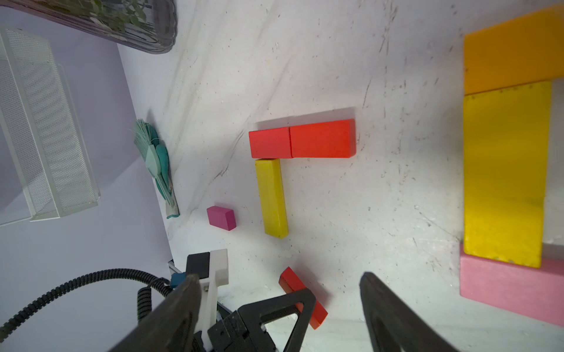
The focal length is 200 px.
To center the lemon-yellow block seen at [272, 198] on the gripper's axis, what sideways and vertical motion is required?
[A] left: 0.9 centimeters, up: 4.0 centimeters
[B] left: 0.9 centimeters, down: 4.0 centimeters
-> B
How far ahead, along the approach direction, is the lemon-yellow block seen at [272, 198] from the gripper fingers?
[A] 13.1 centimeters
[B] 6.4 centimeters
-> A
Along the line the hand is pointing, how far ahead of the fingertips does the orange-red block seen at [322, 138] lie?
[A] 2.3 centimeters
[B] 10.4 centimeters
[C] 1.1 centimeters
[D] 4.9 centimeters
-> B
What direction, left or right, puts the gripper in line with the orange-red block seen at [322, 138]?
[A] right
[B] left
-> A
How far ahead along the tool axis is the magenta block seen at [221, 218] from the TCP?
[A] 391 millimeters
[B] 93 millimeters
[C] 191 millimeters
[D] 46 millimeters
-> C
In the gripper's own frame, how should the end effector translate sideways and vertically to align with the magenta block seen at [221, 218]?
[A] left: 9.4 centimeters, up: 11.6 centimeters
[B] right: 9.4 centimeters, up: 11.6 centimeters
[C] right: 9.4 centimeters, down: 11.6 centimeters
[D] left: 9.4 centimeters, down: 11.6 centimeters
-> D
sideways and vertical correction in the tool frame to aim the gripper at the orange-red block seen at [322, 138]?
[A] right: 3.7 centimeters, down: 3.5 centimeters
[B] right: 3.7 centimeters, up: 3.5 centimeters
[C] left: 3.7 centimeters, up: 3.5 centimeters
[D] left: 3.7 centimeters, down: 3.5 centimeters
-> B
